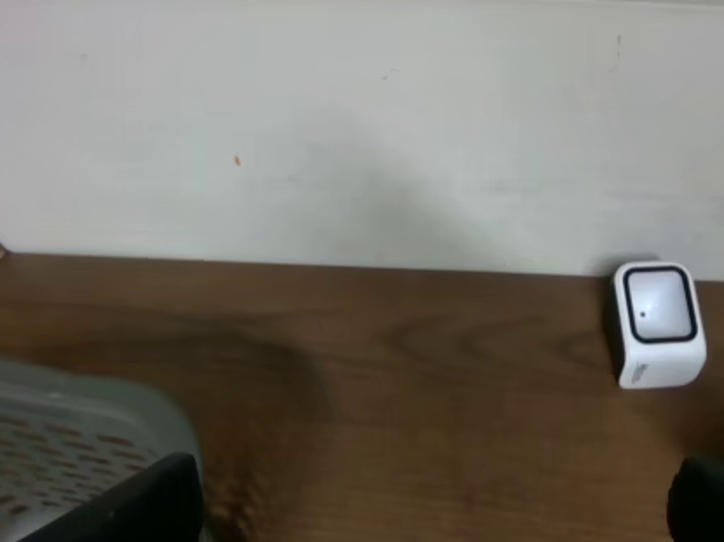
Operator: Which has more distance from the camera: pixel (423,492) or pixel (503,7)?
Robot: pixel (423,492)
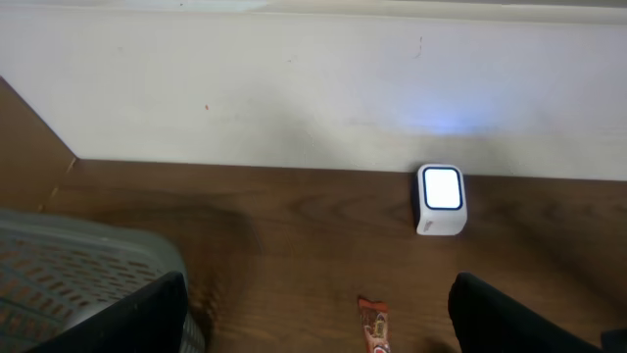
Operator: Which has more distance from the camera: pixel (256,206) or pixel (280,318)?
Robot: pixel (256,206)
